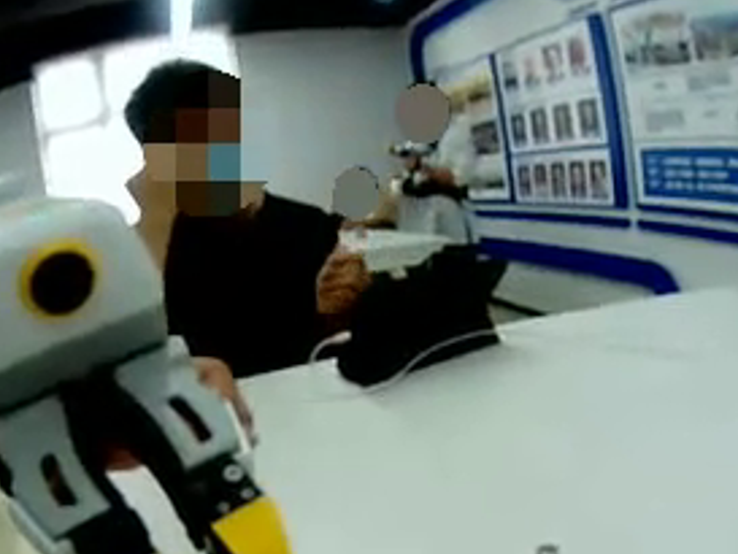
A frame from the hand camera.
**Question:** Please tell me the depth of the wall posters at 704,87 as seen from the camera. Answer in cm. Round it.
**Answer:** 211

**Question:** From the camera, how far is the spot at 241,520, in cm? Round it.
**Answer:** 14

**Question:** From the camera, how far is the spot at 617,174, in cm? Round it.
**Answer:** 279

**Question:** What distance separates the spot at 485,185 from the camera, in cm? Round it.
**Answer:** 412

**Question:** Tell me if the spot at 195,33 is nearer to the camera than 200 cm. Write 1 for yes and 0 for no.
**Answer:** 0

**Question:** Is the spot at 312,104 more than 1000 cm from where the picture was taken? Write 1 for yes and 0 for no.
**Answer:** 0

